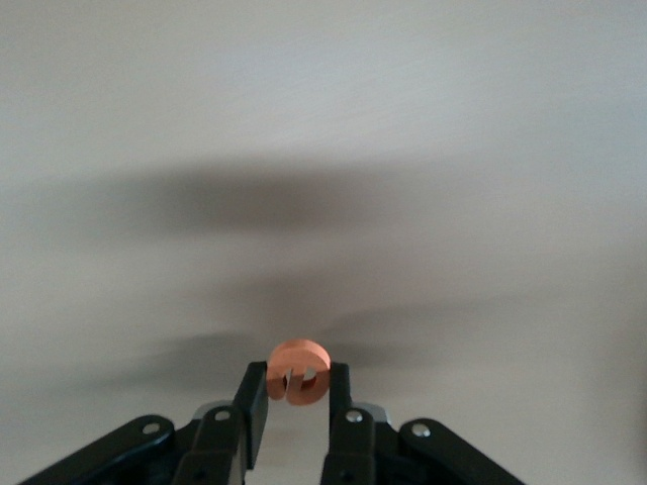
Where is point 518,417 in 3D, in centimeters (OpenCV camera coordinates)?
(9.7, 8.8, 19.6)

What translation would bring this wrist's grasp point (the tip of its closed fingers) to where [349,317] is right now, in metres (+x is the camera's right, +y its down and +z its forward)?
(0.021, -0.026, 0.017)

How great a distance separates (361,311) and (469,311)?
51 millimetres

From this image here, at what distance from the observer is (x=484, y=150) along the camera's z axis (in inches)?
6.55

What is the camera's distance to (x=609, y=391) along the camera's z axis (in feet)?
0.637

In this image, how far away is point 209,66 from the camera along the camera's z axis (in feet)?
0.509

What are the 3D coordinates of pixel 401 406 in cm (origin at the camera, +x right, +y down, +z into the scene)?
(3.7, 8.0, 19.2)

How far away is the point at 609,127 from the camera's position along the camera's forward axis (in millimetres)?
166

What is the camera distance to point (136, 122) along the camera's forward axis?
6.25 inches

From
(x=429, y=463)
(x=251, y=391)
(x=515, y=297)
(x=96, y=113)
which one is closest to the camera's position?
(x=429, y=463)

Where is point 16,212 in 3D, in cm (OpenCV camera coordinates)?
(-13.1, -1.3, 16.4)

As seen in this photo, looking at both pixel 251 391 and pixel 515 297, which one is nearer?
pixel 251 391

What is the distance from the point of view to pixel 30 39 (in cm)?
15.1

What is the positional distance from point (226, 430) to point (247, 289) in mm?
73

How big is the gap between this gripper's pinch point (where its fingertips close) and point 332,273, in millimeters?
50

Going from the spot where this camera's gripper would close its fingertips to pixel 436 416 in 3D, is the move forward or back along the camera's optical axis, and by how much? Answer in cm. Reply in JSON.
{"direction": "forward", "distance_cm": 3.0}

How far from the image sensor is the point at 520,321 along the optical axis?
184 millimetres

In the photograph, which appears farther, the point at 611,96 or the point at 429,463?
the point at 611,96

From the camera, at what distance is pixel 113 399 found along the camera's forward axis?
18.5 cm

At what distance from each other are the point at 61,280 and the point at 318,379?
0.400ft

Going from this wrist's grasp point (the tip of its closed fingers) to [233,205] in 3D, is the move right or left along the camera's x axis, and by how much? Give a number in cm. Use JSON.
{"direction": "left", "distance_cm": 2.9}

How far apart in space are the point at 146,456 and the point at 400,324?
11.7 centimetres

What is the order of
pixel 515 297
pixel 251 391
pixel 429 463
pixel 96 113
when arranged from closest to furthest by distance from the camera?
pixel 429 463 → pixel 251 391 → pixel 96 113 → pixel 515 297

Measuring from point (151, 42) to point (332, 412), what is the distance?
0.153 metres

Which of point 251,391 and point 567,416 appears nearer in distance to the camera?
point 251,391

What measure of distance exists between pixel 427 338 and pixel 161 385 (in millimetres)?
128

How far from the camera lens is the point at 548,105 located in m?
0.163
